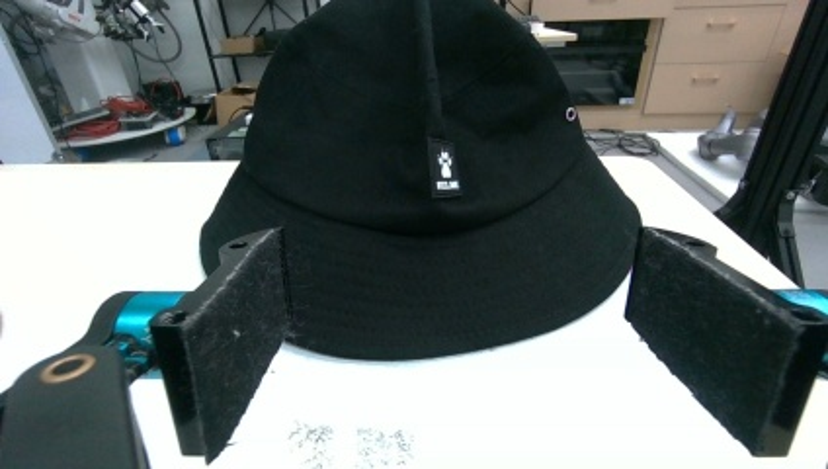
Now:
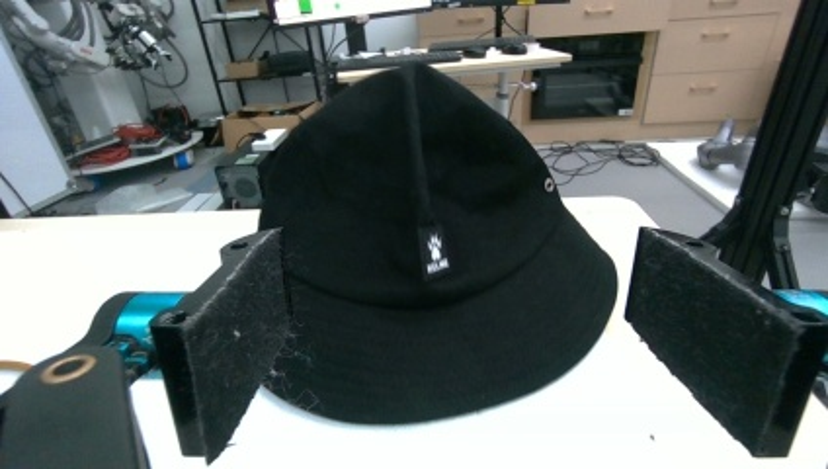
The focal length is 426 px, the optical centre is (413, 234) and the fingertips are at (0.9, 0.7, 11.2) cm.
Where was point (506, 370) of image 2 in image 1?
[524, 305]
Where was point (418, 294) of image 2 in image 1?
[425, 215]
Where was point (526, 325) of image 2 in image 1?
[545, 259]
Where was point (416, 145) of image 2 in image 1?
[428, 45]
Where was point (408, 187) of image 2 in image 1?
[415, 98]
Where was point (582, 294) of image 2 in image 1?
[605, 232]
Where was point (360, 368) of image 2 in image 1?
[356, 298]
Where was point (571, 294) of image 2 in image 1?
[593, 230]
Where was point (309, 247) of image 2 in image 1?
[302, 168]
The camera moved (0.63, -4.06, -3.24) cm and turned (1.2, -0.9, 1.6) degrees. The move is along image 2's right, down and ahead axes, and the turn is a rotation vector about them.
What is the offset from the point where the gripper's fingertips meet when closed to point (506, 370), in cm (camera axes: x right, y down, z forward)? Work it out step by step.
Same point in image 1: (524, 305)
Lens distortion: small
With the camera's turn undone = (524, 305) rotated by (-1.2, 0.9, -1.6) degrees = (534, 311)
Disparity in y = 311 − 370 = -59 px
Pixels from centre = 311 − 234 = 77 px
Depth = (focal length × move down − pixels from centre × move ahead) ÷ disparity = (426 × (-4.06) − 77 × (-3.24)) ÷ (-59) = (-1729.56 − (-249.48)) ÷ (-59) = -1480.08 ÷ (-59) = 25.1 cm
Right of the camera = (x − centre x) × depth ÷ focal length = (506 − 413) × 25.1 ÷ 426 = 5.5 cm
Down from the camera = (y − centre y) × depth ÷ focal length = (370 − 234) × 25.1 ÷ 426 = 8.0 cm
From the fingertips = (right, down, depth) − fingertips = (5.5, 8.0, 25.1) − (0.9, 0.7, 11.2) = (4.6, 7.3, 13.9) cm
Between the fingers? no
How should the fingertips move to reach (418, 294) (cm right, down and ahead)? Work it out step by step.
Same point in image 1: (425, 215)
Lens distortion: small
With the camera's turn undone = (425, 215) rotated by (-1.2, 0.9, -1.6) degrees = (431, 224)
Disparity in y = 224 − 294 = -70 px
Pixels from centre = 224 − 234 = -10 px
Depth = (focal length × move down − pixels from centre × move ahead) ÷ disparity = (426 × (-4.06) − (-10) × (-3.24)) ÷ (-70) = (-1729.56 − 32.4) ÷ (-70) = -1761.96 ÷ (-70) = 25.2 cm
Right of the camera = (x − centre x) × depth ÷ focal length = (418 − 413) × 25.2 ÷ 426 = 0.3 cm
Down from the camera = (y − centre y) × depth ÷ focal length = (294 − 234) × 25.2 ÷ 426 = 3.5 cm
From the fingertips = (right, down, depth) − fingertips = (0.3, 3.5, 25.2) − (0.9, 0.7, 11.2) = (-0.6, 2.8, 14.0) cm
Between the fingers? no
